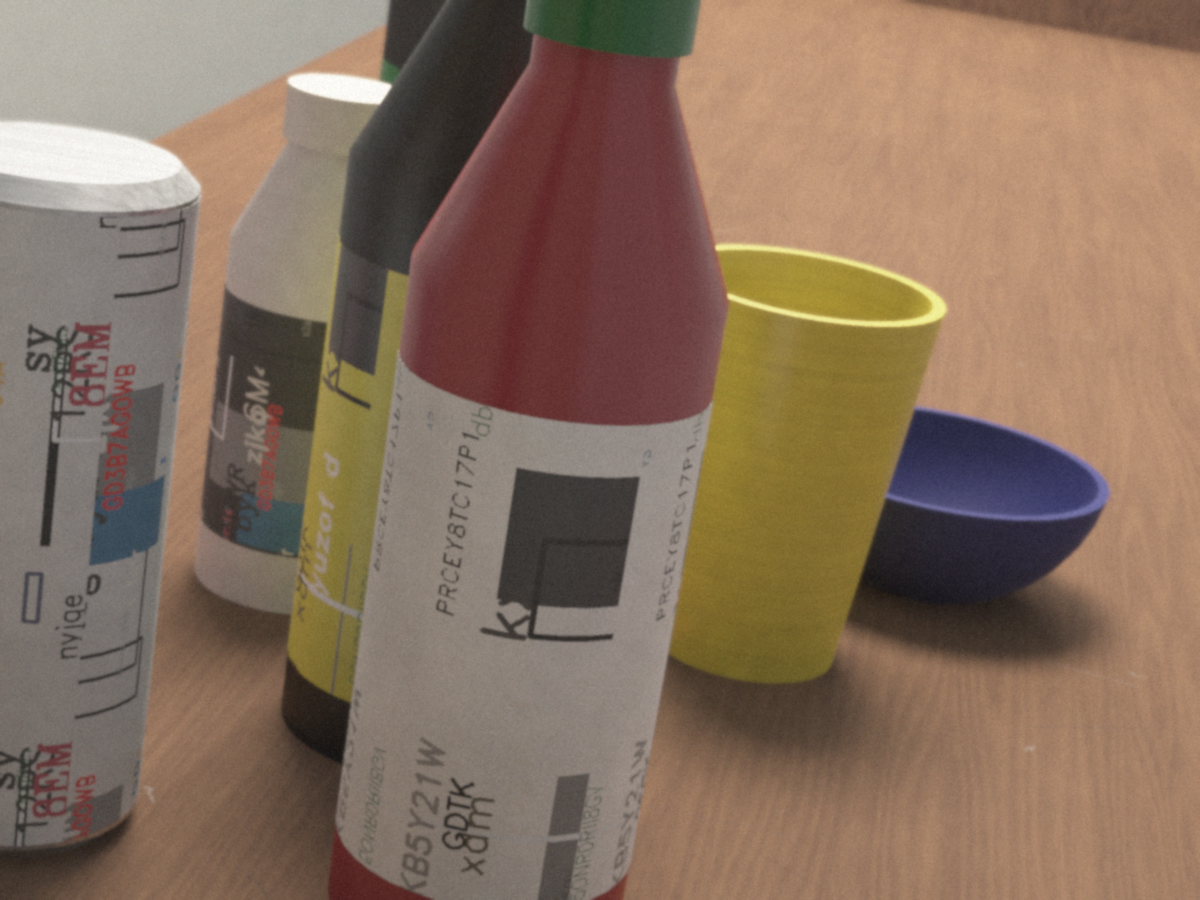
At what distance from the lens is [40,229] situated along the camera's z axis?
1.368 feet

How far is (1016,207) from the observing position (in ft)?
4.02

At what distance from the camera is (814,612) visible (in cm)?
59.3

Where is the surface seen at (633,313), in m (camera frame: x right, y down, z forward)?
(0.006, -0.023, 0.408)

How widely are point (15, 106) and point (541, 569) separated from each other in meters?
3.75

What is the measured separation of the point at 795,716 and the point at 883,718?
0.02 meters

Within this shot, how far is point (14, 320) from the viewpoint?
0.42m

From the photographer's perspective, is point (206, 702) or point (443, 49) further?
point (206, 702)

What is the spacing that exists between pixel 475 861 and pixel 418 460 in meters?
0.07

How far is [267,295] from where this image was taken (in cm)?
57.0

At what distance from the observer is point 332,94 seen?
1.855 feet

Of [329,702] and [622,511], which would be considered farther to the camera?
[329,702]

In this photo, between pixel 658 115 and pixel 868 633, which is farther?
pixel 868 633

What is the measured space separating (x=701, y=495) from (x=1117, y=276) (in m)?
0.57

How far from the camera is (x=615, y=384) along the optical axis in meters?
0.41

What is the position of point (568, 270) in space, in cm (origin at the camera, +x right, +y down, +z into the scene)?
(-0.5, -3.0, 40.6)

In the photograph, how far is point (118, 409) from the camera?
0.43m
